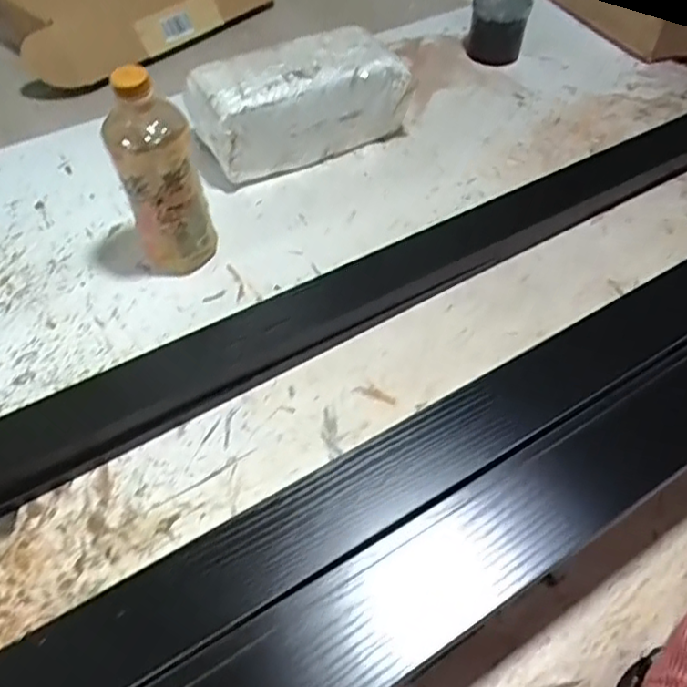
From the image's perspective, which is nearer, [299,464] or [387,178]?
[299,464]

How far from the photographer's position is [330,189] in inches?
28.85

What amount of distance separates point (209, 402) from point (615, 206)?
0.474 meters

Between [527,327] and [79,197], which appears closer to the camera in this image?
[527,327]

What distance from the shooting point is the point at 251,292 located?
0.632 m

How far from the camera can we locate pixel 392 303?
623 mm

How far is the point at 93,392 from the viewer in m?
0.531

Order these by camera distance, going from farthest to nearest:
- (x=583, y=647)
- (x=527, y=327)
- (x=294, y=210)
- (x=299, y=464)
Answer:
(x=294, y=210)
(x=527, y=327)
(x=299, y=464)
(x=583, y=647)

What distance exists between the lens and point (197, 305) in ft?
2.025

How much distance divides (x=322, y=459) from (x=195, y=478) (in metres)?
0.103

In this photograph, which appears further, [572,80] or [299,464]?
[572,80]

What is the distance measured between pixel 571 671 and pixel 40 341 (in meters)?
0.522

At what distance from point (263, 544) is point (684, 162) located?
61.8cm

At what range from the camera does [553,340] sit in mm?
461

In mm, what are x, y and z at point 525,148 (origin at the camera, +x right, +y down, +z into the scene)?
(220, -237, 752)

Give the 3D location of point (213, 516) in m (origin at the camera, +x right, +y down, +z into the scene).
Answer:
(-0.099, 0.132, 0.476)

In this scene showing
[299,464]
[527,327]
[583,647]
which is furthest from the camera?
[527,327]

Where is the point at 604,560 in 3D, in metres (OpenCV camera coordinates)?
(0.190, 0.158, 0.452)

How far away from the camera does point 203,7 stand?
94.6 cm

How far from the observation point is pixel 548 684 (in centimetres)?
40.2

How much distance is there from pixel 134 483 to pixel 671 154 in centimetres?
64.6

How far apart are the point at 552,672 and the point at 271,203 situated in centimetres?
52.9

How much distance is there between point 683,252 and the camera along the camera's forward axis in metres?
0.660
